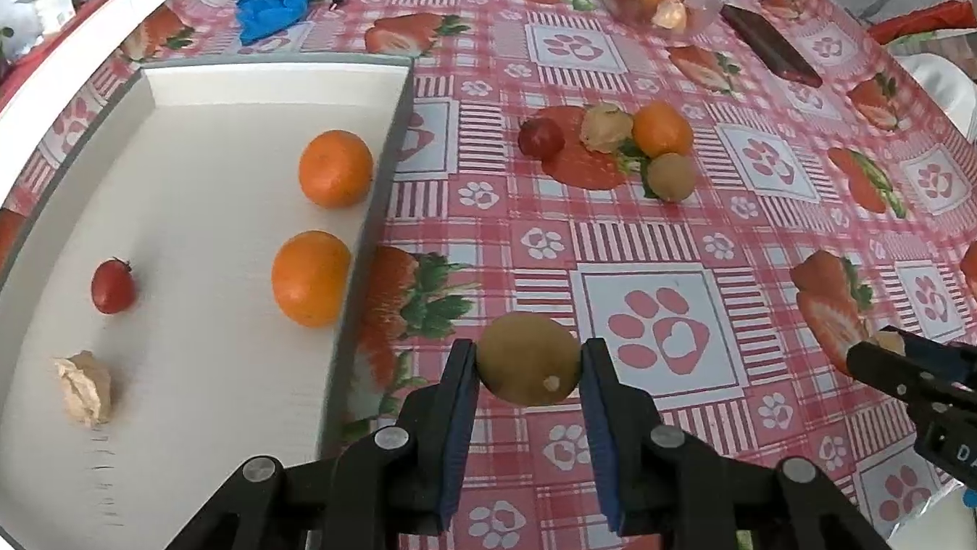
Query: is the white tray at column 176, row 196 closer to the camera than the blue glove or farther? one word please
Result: closer
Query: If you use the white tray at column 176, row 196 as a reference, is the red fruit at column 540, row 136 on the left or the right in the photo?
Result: right
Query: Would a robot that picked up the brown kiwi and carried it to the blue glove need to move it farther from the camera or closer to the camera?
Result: farther
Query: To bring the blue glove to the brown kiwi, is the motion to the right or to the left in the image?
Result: right
